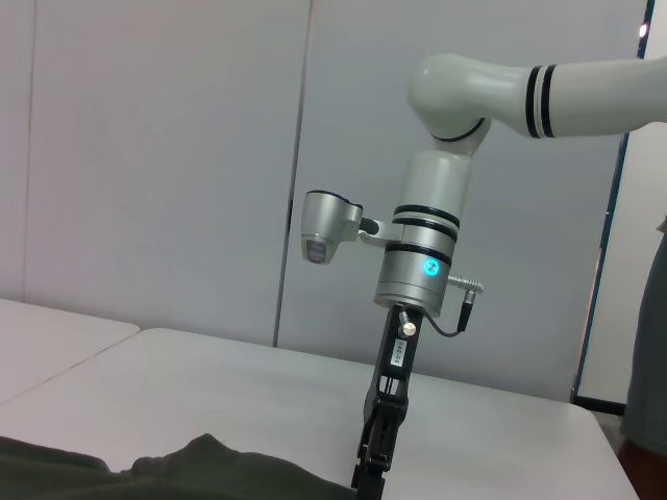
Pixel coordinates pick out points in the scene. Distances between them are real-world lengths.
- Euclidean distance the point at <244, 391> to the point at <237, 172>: 0.289 m
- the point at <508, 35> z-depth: 0.731 m
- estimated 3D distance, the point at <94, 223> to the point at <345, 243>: 0.346 m
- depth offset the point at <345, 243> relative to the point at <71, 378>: 0.142 m
